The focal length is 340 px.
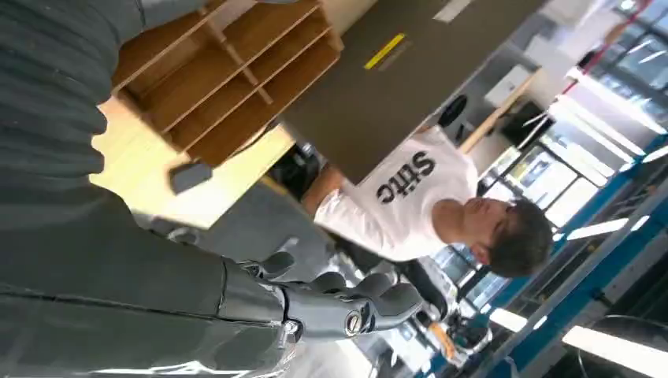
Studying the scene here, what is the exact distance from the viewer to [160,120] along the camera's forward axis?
0.315 metres

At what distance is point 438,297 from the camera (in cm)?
196.2

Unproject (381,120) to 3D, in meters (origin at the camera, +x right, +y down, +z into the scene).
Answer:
(0.062, -0.094, 0.451)

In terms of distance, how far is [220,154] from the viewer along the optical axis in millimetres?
362

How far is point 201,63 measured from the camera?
0.333 meters

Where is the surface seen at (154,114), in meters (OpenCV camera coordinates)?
(-0.169, -0.072, 0.318)

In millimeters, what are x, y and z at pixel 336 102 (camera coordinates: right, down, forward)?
(3, -128, 493)

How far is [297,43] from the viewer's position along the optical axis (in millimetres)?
353

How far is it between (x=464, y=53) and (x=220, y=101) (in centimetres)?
31.8

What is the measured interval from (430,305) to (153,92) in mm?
1875

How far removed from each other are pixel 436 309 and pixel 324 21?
6.069ft

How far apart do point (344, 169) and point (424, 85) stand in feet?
0.507

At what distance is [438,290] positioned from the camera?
6.437ft

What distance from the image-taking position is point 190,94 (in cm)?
32.1

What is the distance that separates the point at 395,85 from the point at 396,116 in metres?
0.054

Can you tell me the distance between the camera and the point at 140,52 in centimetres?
28.3

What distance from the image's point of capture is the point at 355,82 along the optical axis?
498 millimetres
